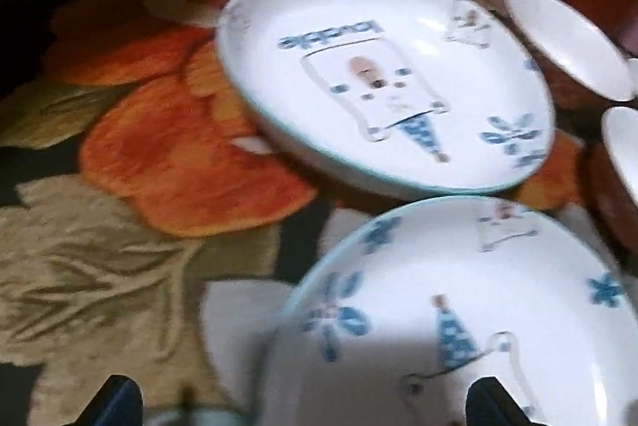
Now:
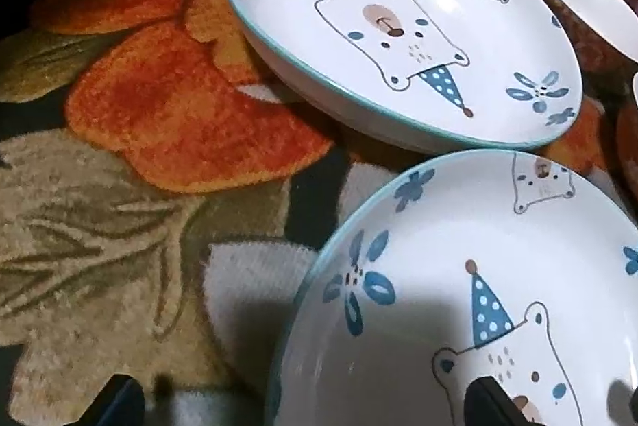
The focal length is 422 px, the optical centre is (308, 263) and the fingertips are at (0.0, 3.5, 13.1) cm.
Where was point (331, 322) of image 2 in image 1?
[308, 350]
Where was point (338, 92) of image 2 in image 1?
[317, 149]
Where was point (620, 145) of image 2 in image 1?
[594, 179]
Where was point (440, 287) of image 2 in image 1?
[410, 319]
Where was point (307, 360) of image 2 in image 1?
[287, 384]
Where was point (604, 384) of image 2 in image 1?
[570, 406]
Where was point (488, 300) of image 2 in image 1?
[456, 331]
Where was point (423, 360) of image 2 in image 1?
[393, 384]
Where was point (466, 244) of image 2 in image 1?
[435, 280]
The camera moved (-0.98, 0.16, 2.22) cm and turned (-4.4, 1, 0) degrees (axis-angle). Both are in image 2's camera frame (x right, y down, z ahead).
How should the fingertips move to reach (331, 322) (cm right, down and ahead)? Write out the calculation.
In image 1: (308, 350)
Lens distortion: small
Corrected for the turn = (308, 350) rotated by (4.4, -1, 0) degrees = (301, 317)
Shift in x = 301 − 331 = -30 px
Pixels from centre = 301 − 308 = -7 px
Depth = (focal length × move right − pixels from centre × move ahead) / shift = (422 × (-0.98) − (-7) × 2.22) / (-30) = (-413.56 − (-15.54)) / (-30) = -398.02 / (-30) = 13.3 cm
Right of the camera = (x − centre x) × depth / focal length = (331 − 308) × 13.3 / 422 = 0.7 cm
Down from the camera = (y − centre y) × depth / focal length = (322 − 263) × 13.3 / 422 = 1.9 cm
From the fingertips = (right, down, depth) − fingertips = (0.7, 1.9, 13.3) − (0.0, 3.5, 13.1) = (0.7, -1.6, 0.2) cm
Between the fingers? maybe
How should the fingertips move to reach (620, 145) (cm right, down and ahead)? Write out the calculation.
In image 1: (594, 179)
Lens distortion: too large to triangulate
Depth by eye ≈ 19.1 cm
Right of the camera ≈ 18.4 cm
Down from the camera ≈ -7.0 cm
From the fingertips = (right, down, depth) − fingertips = (18.4, -7.0, 19.1) − (0.0, 3.5, 13.1) = (18.4, -10.5, 6.0) cm
Between the fingers? no
